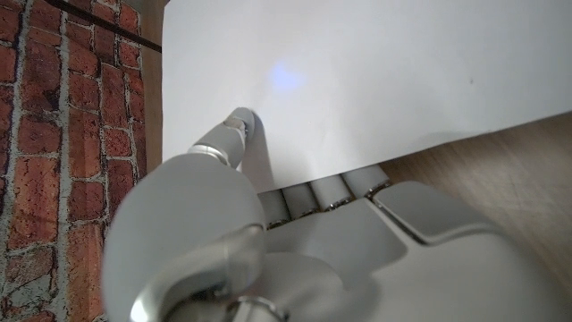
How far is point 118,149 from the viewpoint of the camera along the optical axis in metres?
0.544

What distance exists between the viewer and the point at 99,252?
424 mm

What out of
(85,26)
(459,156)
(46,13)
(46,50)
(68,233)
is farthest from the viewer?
(85,26)

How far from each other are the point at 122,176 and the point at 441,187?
65.3 cm

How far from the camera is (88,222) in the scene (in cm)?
43.8

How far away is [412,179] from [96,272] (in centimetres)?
57.7

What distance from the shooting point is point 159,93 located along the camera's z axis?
557mm

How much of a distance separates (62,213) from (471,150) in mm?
655

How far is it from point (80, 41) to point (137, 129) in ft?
1.131

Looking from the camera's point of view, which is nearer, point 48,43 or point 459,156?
point 459,156

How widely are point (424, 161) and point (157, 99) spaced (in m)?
0.645

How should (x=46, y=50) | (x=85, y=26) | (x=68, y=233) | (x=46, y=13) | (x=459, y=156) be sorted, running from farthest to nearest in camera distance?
(x=85, y=26), (x=46, y=13), (x=46, y=50), (x=68, y=233), (x=459, y=156)

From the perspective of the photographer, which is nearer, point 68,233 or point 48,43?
point 68,233

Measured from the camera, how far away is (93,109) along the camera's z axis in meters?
0.543

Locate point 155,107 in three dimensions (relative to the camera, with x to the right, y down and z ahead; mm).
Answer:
(-365, -156, 575)

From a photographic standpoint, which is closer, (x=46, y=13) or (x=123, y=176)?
(x=123, y=176)

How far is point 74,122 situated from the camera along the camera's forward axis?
19.59 inches

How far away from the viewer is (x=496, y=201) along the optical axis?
12.0 cm

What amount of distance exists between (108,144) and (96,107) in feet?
0.358

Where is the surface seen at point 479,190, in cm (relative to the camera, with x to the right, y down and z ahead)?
(12.5, 1.4, 12.5)

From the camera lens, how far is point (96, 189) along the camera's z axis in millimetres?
471

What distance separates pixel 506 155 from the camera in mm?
119

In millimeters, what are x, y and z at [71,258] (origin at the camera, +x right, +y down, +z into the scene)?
(-414, 167, 392)
